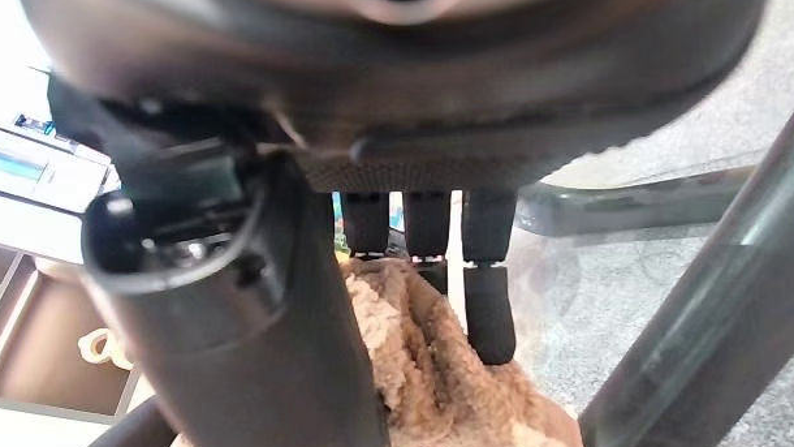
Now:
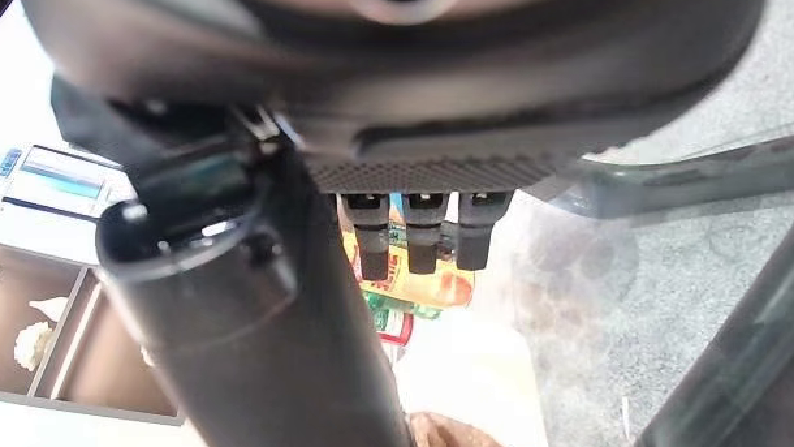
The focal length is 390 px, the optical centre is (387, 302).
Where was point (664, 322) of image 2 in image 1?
[599, 338]
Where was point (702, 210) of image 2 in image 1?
[637, 235]
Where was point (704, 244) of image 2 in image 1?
[638, 267]
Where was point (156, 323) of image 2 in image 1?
on the gripper
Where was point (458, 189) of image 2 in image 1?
on the gripper
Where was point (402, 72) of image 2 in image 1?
on the gripper
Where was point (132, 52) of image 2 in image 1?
on the gripper
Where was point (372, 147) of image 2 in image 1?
on the gripper
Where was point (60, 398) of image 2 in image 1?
out of view
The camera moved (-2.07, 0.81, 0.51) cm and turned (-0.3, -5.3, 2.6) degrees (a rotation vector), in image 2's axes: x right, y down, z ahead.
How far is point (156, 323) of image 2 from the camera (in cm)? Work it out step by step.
Same point in image 1: it moves with the camera, so can't triangulate
Depth by eye ≈ 5.2 cm
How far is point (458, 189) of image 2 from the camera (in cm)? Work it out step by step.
Same point in image 1: it moves with the camera, so can't triangulate
Depth by eye ≈ 8.4 cm
